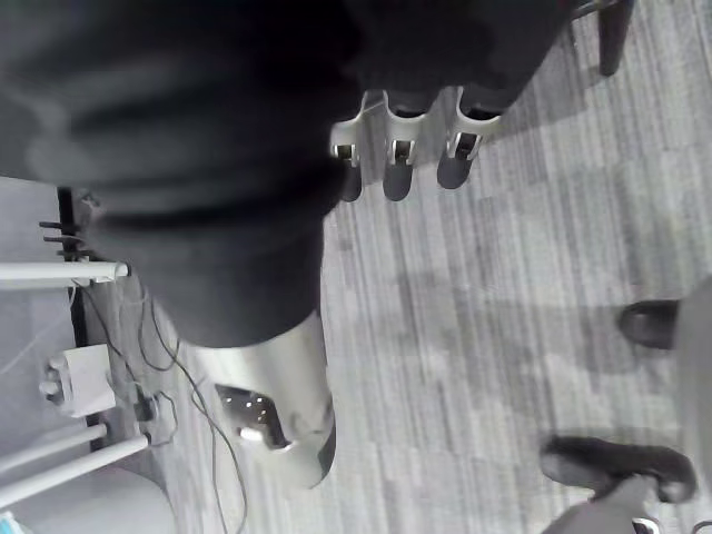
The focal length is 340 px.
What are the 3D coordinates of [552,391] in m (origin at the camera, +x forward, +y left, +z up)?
(0.565, -0.347, -0.187)

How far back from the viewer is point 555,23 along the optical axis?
66mm

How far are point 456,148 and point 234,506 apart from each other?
1.221m

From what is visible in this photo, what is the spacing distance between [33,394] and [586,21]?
2.152 meters

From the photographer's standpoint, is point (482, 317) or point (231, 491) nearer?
point (482, 317)

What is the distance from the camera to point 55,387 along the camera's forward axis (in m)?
1.399

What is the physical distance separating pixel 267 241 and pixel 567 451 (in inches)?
26.71

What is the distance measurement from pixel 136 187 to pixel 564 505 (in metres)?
0.758

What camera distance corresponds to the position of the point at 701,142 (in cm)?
45.1

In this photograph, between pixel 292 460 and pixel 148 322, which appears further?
pixel 148 322

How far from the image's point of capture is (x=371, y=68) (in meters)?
0.065

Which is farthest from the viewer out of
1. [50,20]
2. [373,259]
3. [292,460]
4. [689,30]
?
[373,259]

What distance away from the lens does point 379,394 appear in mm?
749

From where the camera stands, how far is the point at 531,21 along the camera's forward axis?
0.201ft

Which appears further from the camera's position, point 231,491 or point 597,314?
point 231,491

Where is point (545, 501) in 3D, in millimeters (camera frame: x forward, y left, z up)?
(574, -343, -381)

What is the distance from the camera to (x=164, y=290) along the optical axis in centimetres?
4.9

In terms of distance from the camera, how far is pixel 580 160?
1.740 feet

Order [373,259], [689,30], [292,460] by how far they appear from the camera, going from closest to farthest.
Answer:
[292,460]
[689,30]
[373,259]

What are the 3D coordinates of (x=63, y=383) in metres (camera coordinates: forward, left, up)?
(1.360, 1.157, -0.422)

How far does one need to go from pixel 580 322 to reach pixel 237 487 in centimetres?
102.1

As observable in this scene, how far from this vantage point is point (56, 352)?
1515 millimetres

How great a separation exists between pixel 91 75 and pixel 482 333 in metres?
0.663
